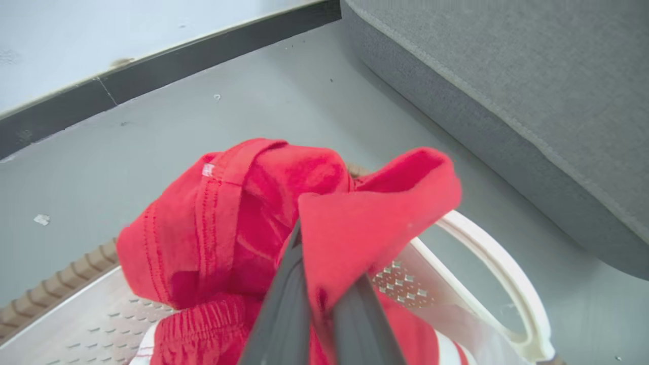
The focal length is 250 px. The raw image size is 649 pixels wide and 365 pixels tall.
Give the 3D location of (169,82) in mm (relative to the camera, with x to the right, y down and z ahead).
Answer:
(-231, -143, 366)

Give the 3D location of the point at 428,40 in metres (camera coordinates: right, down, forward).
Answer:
(0.109, -0.142, 0.251)

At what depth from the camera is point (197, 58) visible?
1.204 feet

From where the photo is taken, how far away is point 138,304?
0.519 feet

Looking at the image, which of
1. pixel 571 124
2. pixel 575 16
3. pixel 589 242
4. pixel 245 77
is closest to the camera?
pixel 575 16

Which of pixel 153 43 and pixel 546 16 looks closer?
pixel 546 16

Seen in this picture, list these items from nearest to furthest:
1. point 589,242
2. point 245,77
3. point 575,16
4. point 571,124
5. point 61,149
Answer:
point 575,16 < point 571,124 < point 589,242 < point 61,149 < point 245,77

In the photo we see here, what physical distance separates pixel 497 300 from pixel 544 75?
0.858 ft

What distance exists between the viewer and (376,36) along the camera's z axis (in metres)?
0.294

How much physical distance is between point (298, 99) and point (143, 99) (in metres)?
0.234

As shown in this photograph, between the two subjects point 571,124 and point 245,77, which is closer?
point 571,124

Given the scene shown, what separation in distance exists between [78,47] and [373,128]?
39.2 cm

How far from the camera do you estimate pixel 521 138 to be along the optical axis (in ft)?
0.777

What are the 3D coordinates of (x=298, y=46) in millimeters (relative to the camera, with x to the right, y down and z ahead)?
(-50, -263, 492)

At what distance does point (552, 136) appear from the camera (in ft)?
0.700

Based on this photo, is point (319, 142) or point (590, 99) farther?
point (319, 142)

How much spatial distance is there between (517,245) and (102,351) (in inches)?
17.40

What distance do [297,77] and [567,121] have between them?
1.237ft

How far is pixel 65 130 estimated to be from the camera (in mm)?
311

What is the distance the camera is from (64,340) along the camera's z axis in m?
0.132

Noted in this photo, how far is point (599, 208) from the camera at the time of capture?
0.705 ft

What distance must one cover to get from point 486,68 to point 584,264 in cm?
31.3

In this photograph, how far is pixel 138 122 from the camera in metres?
0.342
